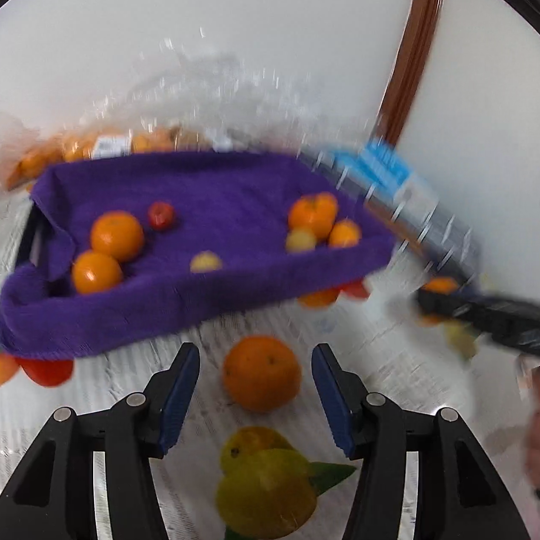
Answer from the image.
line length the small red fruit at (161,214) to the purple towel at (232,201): 9.4 cm.
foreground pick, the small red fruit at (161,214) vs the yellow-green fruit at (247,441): The yellow-green fruit.
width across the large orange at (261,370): 3.9 cm.
